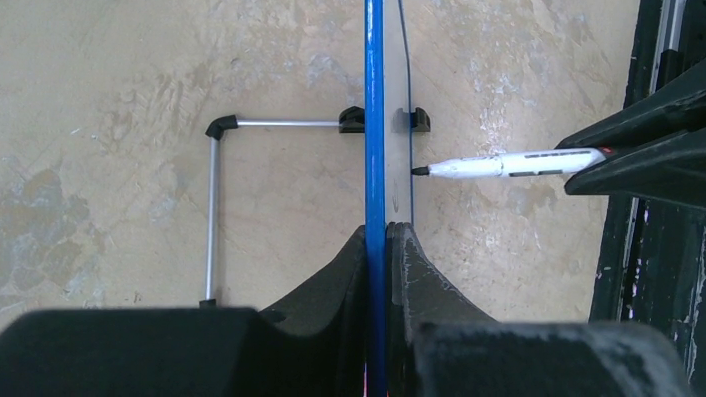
> If we only count the gripper's forward direction, how far is the marker from the fingertips?
Around 3.5 centimeters
> how much to nudge the hand left or right for the marker
Right: 7.2 centimeters
